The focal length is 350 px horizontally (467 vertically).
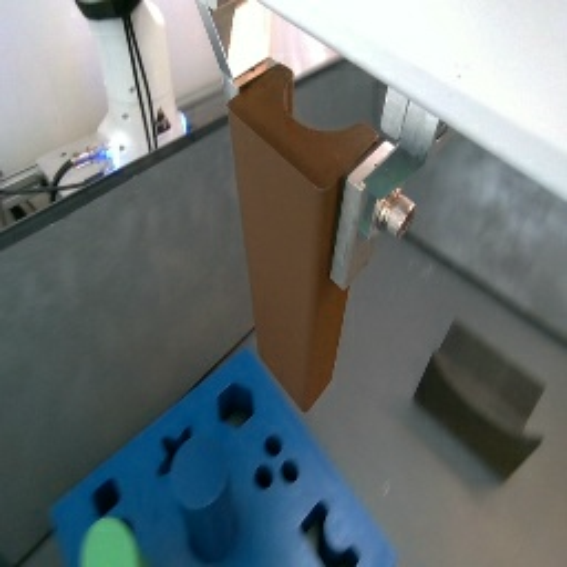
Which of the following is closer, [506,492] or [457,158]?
[506,492]

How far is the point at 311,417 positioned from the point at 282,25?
2.674 ft

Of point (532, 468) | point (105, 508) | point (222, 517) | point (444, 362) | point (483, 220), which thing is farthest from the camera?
point (483, 220)

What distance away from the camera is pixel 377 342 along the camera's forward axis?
50.2cm

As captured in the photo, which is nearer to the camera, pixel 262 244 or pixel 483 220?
pixel 262 244

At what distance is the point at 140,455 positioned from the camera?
1.146 feet

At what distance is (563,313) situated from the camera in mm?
511

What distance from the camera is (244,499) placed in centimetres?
33.1

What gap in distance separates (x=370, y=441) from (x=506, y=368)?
7.71 inches

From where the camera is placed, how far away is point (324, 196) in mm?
110

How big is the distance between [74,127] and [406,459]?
2.795 ft

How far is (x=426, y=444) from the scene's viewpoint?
1.380 ft

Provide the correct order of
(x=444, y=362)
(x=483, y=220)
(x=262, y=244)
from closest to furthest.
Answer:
(x=262, y=244)
(x=444, y=362)
(x=483, y=220)

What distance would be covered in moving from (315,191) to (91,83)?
872 millimetres

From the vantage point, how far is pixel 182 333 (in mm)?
439

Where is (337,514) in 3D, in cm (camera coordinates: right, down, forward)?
(5.8, 16.3, 32.6)

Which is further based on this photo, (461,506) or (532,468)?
(532,468)

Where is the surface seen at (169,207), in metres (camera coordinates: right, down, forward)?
(-0.136, -0.075, 0.438)

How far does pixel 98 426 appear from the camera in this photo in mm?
379

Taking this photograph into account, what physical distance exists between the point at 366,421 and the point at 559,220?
389 millimetres

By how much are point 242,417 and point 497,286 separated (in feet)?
1.42

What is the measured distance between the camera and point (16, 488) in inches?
13.16

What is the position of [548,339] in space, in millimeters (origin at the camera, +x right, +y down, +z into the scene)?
(407, 61, 514)
